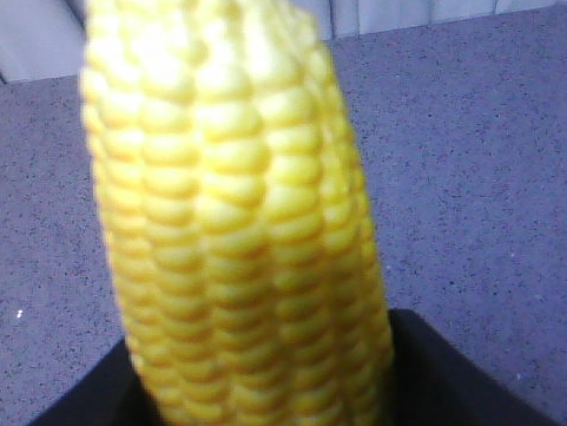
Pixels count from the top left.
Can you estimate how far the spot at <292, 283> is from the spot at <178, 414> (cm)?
3 cm.

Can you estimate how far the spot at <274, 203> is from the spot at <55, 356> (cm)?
45 cm.

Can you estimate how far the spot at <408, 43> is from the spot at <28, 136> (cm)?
39 cm.

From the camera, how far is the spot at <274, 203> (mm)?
77 mm.

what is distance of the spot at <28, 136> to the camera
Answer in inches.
23 in.

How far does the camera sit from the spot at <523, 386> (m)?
0.40 m.

